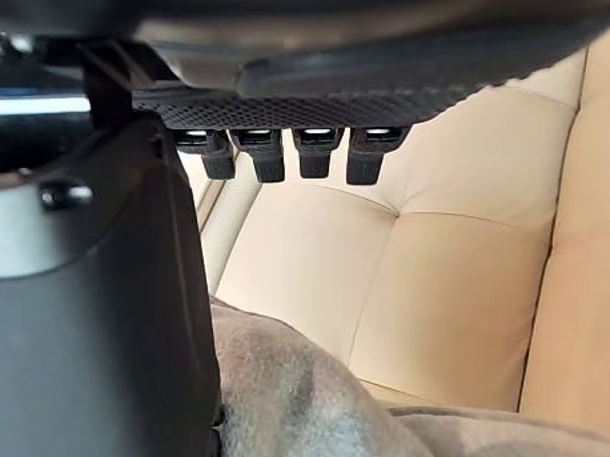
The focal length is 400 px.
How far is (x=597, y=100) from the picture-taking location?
54.4 cm

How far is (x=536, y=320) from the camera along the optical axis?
473 millimetres

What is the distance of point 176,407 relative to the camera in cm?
6.5

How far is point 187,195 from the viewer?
6.6 centimetres

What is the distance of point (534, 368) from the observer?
17.12 inches

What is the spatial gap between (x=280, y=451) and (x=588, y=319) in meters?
0.41

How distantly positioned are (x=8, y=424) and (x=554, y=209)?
0.55 meters

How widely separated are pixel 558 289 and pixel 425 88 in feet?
1.57

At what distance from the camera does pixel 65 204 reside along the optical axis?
0.144ft

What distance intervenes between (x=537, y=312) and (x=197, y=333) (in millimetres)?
499

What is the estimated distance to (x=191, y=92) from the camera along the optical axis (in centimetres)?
7.4

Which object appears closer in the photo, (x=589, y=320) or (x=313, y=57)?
(x=313, y=57)

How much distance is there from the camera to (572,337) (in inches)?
16.08

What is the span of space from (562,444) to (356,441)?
63mm

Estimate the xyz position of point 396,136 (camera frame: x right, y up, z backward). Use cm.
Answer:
(2.4, 2.4, -10.9)

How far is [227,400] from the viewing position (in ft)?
0.30

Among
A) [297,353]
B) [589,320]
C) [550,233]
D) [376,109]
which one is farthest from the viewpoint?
[550,233]

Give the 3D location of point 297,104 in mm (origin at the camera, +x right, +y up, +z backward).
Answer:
(-1, 24, -79)

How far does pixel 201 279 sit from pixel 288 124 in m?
0.04

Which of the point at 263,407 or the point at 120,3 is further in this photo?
the point at 263,407

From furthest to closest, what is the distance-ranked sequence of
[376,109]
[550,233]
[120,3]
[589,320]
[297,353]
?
1. [550,233]
2. [589,320]
3. [297,353]
4. [376,109]
5. [120,3]

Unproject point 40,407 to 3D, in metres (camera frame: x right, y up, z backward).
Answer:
(-0.035, -0.024, -0.051)

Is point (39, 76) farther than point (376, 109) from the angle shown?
No
